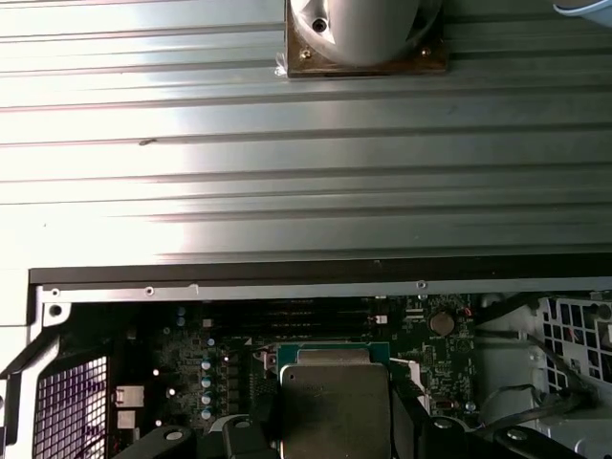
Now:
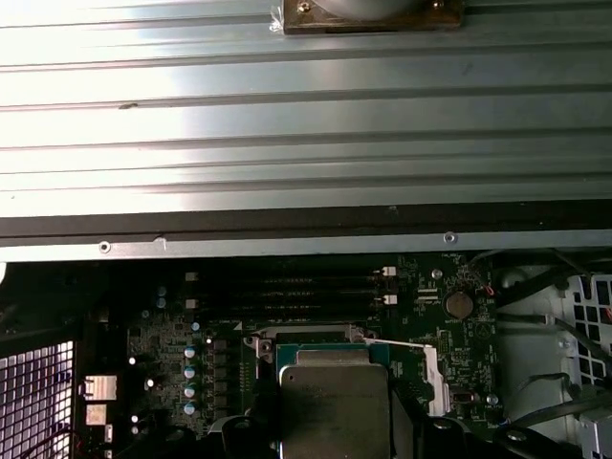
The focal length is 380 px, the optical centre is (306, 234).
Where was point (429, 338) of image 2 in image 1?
[416, 352]
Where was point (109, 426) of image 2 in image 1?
[136, 429]
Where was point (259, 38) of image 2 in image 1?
[265, 81]
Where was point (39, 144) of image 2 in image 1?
[68, 177]
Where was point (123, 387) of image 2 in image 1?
[149, 396]
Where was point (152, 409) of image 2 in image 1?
[173, 414]
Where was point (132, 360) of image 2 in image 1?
[156, 372]
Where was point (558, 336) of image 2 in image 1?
[530, 350]
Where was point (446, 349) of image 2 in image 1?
[430, 362]
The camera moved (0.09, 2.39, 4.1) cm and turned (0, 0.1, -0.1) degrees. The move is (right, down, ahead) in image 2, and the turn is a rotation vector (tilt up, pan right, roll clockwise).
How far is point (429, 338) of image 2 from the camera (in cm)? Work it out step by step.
In image 1: (416, 352)
Lens distortion: small
Without the rotation = (416, 352) rotated by (0, -0.1, 0.1) degrees = (415, 352)
Disparity in x = 415 - 429 = -14 px
Pixels from centre = 415 - 306 = 109 px
Depth = (focal length · move right - pixels from centre · move ahead) / disparity = (380 · 0.09 - 109 · 4.1) / (-14) = (34.2 - 446.9) / (-14) = -412.7 / (-14) = 29.5 cm
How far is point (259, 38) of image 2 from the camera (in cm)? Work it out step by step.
In image 1: (265, 81)
Lens distortion: small
Without the rotation = (265, 81) rotated by (0, -0.1, 0.1) degrees = (265, 81)
Disparity in y = 81 - 38 = 43 px
Pixels from centre = 81 - 234 = -153 px
Depth = (focal length · move down - pixels from centre · move ahead) / disparity = (380 · 2.39 - (-153) · 4.1) / 43 = (908.2 - (-627.3)) / 43 = 1535.5 / 43 = 35.7 cm
